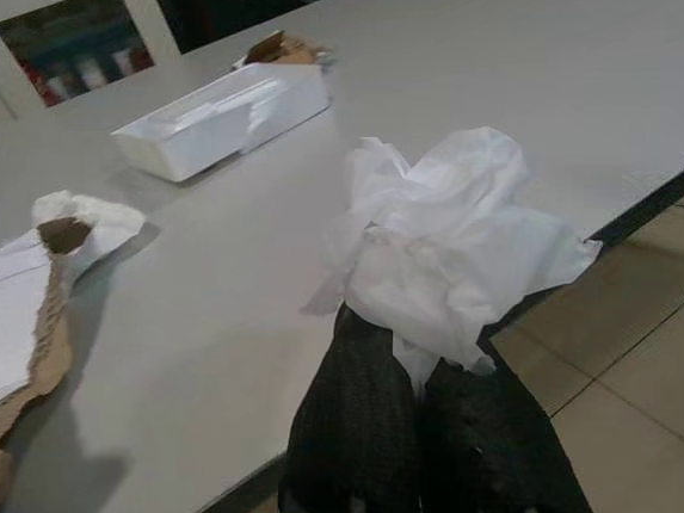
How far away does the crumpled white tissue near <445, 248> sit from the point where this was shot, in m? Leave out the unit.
0.07
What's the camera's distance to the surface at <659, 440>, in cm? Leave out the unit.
79
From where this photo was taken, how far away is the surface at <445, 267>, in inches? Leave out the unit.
3
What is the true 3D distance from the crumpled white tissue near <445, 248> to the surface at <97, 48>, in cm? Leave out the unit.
117
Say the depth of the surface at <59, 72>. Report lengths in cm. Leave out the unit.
102
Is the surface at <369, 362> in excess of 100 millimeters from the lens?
no
